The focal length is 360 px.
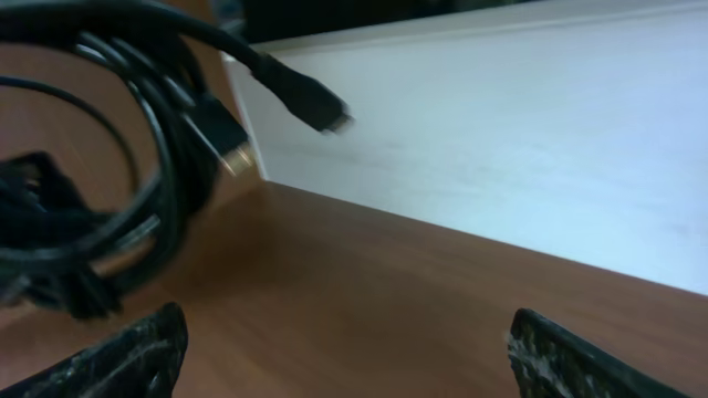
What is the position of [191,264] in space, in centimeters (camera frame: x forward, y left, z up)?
(79.9, 35.5, -15.0)

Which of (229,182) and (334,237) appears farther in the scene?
(229,182)

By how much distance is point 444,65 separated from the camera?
1.892 feet

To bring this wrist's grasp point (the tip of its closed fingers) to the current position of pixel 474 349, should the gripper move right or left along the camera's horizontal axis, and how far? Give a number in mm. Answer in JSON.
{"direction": "right", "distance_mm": 167}

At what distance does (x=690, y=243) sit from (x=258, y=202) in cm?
89.3

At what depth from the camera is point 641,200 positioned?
19.06 inches

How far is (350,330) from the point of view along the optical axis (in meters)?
0.56

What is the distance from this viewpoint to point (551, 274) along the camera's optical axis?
57.5 cm

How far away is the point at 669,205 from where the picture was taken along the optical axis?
46.6cm

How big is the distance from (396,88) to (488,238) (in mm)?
327

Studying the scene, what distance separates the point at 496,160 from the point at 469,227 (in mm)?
155

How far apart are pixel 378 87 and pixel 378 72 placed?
0.03 m

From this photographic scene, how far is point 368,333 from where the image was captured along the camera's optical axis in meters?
0.55

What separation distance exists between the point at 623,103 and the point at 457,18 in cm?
25.8

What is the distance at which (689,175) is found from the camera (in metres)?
0.44

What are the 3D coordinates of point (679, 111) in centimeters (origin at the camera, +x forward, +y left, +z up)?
(41.7, -38.5, 10.1)

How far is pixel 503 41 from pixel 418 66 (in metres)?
0.14

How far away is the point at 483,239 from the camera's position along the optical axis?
686mm

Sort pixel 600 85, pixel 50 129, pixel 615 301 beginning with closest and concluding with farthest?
pixel 600 85
pixel 615 301
pixel 50 129

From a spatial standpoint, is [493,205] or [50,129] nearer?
[493,205]

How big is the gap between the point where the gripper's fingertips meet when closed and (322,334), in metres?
0.50

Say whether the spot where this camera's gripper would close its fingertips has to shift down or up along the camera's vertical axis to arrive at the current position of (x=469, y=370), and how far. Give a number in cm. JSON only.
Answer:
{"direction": "down", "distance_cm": 18.9}

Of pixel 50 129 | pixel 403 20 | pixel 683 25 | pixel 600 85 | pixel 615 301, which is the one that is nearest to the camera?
pixel 683 25

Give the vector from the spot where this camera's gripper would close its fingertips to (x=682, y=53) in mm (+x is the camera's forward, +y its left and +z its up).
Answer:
(300, -366, 194)

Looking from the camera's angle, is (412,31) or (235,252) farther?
(235,252)

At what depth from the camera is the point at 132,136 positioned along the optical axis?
845 millimetres

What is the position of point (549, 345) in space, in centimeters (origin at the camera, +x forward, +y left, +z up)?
(7.7, -4.3, -3.2)
